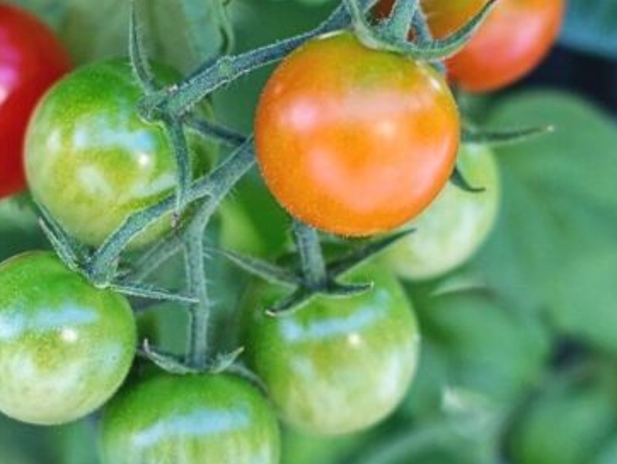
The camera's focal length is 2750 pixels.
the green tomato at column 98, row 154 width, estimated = 23 mm
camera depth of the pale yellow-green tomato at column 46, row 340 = 349 mm
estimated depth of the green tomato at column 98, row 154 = 360 mm
